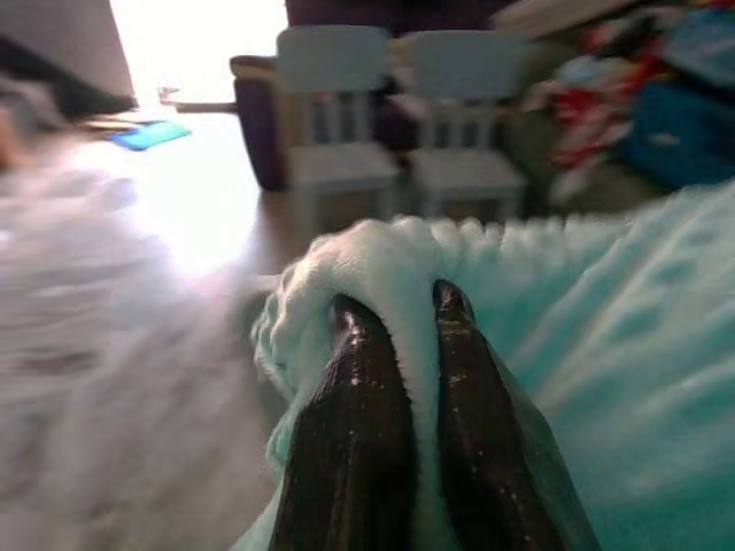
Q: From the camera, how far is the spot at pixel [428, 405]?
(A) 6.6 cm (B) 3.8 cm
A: A
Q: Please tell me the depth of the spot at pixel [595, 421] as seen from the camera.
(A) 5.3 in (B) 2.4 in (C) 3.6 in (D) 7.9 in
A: C
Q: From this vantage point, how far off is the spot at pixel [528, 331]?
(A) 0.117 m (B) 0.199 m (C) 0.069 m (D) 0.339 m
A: A
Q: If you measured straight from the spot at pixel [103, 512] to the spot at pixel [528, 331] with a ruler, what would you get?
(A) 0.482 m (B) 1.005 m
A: B
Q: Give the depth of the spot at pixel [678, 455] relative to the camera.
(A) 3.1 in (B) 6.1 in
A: A
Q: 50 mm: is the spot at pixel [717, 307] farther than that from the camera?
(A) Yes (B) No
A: A
